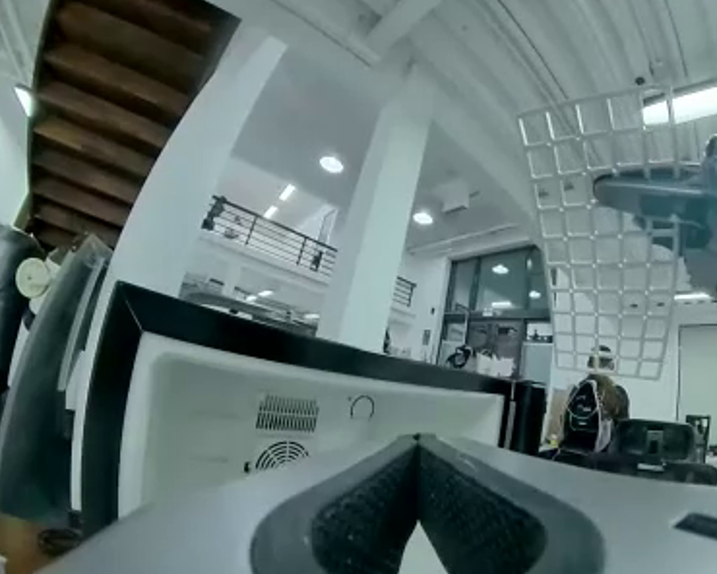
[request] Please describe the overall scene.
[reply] The photograph shows a spacious interior with white walls and columns, seen from a camera mounted on a gripper whose dark fingers appear at the bottom. A white-lined, open compartment with a black frame lies ahead, and a white grid stands on the right. A wooden staircase rises at the upper left, and a railed upper level is visible in the background.
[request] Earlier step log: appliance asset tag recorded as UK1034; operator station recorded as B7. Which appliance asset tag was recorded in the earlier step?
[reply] The recorded appliance asset tag was UK1034.
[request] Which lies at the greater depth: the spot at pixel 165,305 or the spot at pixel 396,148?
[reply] The spot at pixel 396,148
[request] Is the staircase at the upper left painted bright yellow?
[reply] No, it is brown.
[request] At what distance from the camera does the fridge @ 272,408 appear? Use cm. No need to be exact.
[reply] 38 cm
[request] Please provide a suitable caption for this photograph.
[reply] A gripper camera views a bright, white-walled interior with an upper-level railing and a wooden staircase.
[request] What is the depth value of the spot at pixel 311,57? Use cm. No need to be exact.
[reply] 138 cm
